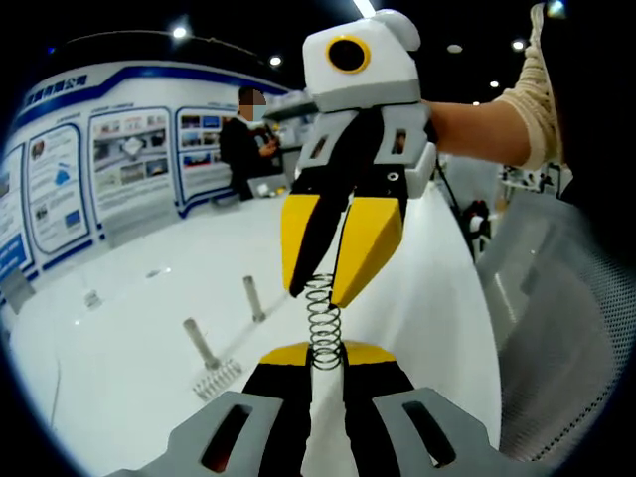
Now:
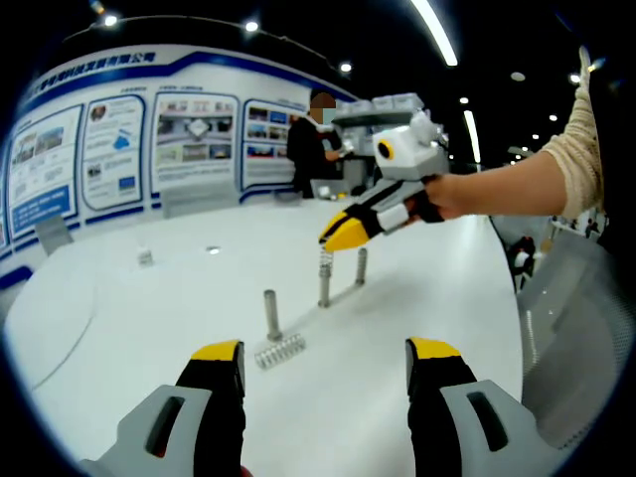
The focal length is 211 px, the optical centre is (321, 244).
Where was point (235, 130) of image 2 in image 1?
[169, 142]
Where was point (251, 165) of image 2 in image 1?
[189, 175]
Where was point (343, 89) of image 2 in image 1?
[274, 83]
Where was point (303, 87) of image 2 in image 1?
[232, 87]
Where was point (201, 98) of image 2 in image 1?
[133, 115]
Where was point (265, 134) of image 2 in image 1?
[200, 141]
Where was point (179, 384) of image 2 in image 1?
on the gripper
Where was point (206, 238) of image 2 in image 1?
[148, 264]
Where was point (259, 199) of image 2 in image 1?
[200, 209]
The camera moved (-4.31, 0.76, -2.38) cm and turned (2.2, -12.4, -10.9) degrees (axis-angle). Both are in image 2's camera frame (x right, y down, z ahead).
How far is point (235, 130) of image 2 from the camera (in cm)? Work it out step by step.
Match in image 1: (169, 142)
Lens distortion: too large to triangulate
Estimated depth: about 191.1 cm
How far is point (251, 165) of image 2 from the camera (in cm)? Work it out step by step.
Match in image 1: (189, 175)
Lens distortion: too large to triangulate
Estimated depth: about 219.4 cm
